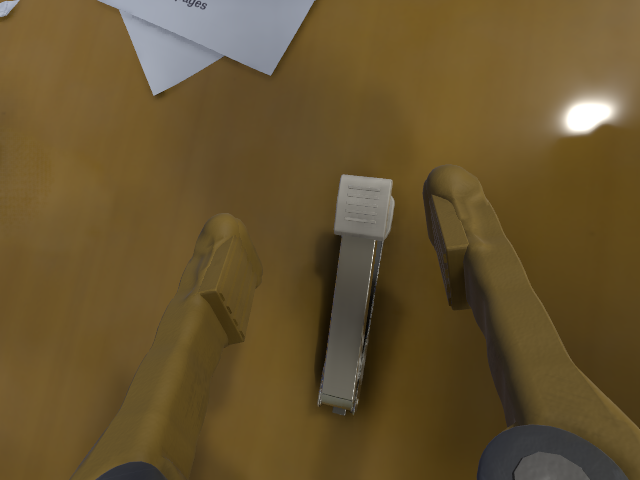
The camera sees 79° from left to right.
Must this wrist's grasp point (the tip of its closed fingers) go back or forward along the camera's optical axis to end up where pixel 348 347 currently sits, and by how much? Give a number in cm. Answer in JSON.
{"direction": "forward", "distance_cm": 2.7}

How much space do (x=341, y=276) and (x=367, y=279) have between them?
11 millimetres

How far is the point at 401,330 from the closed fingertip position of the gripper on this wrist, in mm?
71

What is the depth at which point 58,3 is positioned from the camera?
10.29 inches

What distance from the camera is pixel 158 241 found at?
215 mm

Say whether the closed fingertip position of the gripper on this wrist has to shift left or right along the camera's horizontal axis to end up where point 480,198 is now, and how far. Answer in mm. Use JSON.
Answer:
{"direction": "right", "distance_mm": 40}

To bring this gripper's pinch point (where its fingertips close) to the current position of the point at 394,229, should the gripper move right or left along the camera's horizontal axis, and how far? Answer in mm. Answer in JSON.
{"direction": "right", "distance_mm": 30}

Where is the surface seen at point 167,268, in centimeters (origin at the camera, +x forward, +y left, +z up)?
(21.1, 8.3, -1.5)

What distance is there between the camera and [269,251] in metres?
0.200

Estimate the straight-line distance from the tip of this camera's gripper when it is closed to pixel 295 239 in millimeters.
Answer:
65

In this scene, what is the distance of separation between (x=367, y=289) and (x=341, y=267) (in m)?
0.014

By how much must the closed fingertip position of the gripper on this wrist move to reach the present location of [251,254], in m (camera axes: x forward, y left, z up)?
(0.001, 0.030, -0.009)

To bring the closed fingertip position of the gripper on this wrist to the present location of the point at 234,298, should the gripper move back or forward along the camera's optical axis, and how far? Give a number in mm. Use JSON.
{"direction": "back", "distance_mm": 21}

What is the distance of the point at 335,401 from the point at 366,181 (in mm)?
93

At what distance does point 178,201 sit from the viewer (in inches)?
8.51

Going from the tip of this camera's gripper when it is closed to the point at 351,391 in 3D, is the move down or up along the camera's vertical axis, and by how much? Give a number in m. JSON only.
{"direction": "down", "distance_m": 0.067}

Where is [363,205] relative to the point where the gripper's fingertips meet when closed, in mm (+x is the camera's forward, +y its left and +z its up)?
(20, -12, 10)

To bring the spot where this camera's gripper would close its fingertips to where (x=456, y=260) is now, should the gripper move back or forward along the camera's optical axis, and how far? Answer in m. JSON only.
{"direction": "back", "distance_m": 0.040}

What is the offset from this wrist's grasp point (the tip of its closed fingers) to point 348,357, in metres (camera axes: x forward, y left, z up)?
(0.027, -0.006, -0.053)

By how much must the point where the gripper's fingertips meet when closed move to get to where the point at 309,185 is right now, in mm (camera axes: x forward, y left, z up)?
(65, 11, 24)
